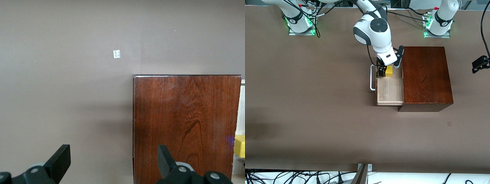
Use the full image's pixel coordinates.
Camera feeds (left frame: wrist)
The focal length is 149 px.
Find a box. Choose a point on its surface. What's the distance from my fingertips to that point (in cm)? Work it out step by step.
Where the fingertips would meet: at (114, 149), depth ≈ 16.4 cm
Box: at (184, 126), depth ≈ 37.0 cm
Ahead = object depth - fingertip depth = 37.0 - 16.4 = 20.6 cm
Right of the fingertips ≈ 16.1 cm
Down from the fingertips ≈ 2.0 cm
Straight-line distance = √(ahead² + right² + down²) = √(20.6² + 16.1² + 2.0²) = 26.2 cm
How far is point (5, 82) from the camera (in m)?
0.58
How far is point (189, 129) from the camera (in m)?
0.37
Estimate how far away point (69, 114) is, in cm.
58.9
